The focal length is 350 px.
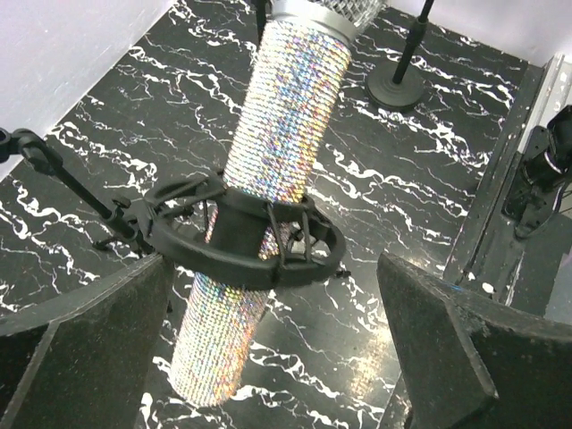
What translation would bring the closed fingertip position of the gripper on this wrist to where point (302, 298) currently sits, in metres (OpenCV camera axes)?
(0.036, 0.102, 0.372)

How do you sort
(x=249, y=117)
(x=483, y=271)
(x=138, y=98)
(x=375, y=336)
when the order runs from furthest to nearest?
(x=138, y=98) → (x=483, y=271) → (x=375, y=336) → (x=249, y=117)

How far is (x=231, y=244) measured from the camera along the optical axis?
153 mm

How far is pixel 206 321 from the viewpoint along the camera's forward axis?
168 mm

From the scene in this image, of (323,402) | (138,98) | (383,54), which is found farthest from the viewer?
(383,54)

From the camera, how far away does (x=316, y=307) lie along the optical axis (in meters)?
0.518

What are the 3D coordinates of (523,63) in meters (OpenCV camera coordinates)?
(0.487, -0.307, 0.691)

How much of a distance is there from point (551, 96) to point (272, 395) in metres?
0.735

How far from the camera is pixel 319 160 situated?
605 mm

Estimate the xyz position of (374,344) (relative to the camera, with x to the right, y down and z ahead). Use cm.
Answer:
(13.7, 18.2, 49.9)

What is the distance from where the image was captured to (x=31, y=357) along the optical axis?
6.5 centimetres

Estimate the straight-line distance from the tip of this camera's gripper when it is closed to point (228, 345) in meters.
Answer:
0.055

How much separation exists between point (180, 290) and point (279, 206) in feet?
1.376

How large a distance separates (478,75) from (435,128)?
0.164 meters

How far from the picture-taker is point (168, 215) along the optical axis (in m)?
0.148

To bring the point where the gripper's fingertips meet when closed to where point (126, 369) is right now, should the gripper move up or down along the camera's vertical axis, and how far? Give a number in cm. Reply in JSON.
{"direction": "down", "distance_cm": 2.8}

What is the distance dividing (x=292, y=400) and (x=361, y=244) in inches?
9.76

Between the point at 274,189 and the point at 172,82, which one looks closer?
the point at 274,189

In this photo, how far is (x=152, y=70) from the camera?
0.676 m

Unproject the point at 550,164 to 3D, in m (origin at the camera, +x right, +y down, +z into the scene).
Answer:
(0.424, -0.083, 0.540)

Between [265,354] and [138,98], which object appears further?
[138,98]

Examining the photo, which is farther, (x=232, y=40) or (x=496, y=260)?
(x=232, y=40)

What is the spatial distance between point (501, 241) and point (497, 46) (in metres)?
0.429

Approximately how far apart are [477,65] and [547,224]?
340 millimetres

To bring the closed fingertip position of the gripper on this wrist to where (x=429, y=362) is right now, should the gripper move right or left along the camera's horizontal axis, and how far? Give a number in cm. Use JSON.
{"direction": "right", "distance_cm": 4.5}

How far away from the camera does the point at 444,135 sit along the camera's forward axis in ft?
2.060

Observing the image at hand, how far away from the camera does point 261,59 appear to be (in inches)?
5.78
